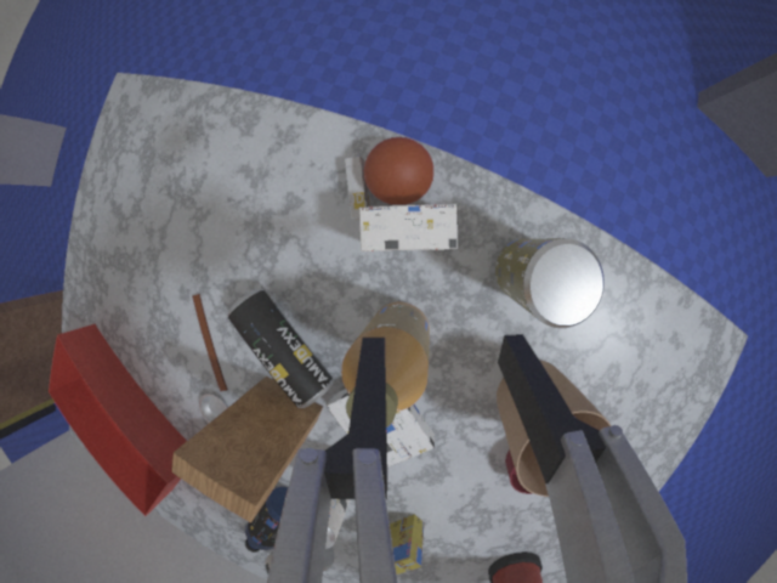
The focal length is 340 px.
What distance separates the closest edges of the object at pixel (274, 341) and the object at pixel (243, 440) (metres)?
0.004 meters
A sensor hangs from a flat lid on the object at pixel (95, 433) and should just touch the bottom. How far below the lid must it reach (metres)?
0.085 meters
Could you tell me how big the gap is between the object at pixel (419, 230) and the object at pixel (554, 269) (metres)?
0.049 meters
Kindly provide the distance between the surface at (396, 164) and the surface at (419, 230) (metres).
0.065 meters
